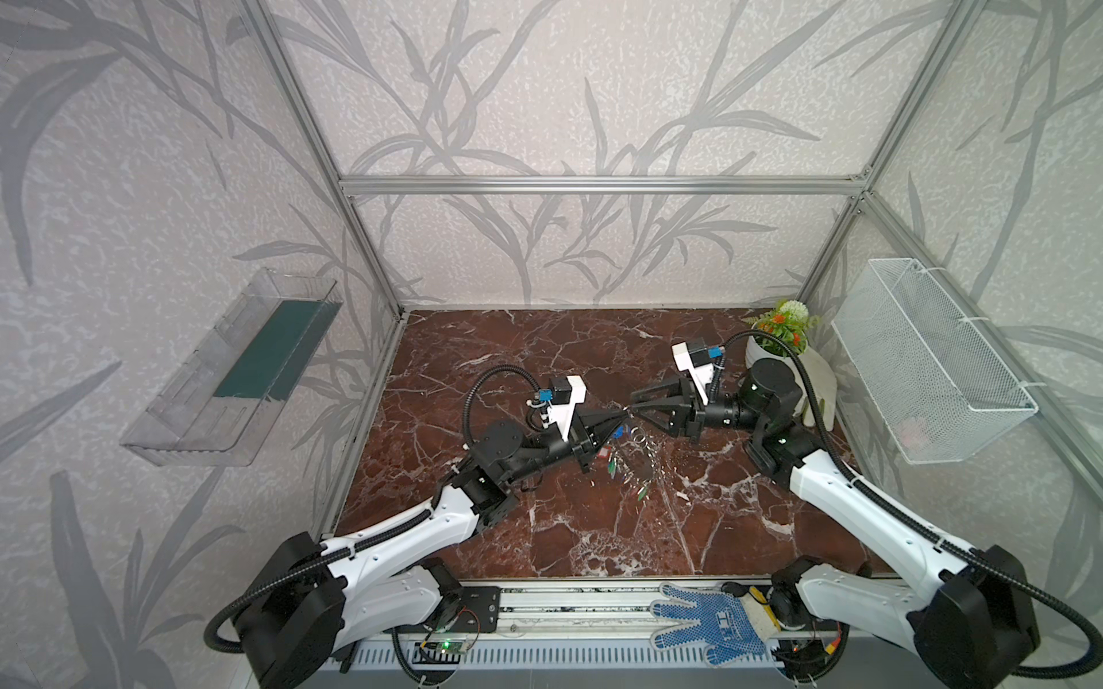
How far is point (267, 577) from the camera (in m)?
0.430
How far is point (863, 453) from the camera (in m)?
1.000
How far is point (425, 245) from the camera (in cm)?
111.7
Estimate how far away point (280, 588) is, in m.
0.447
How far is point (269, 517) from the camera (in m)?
0.777
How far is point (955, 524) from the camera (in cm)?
77.0
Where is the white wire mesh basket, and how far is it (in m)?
(935, 401), 0.788 m
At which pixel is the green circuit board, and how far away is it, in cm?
(450, 645), 71.7 cm
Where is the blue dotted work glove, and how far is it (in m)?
(727, 628), 0.726 m
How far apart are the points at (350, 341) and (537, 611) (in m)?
0.757
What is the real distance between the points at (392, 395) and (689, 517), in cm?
74.9
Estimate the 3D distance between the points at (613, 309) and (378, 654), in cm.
93.5
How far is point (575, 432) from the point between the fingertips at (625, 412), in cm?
9.5
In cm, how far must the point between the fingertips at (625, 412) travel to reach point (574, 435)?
9.7
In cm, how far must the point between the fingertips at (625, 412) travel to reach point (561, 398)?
12.7
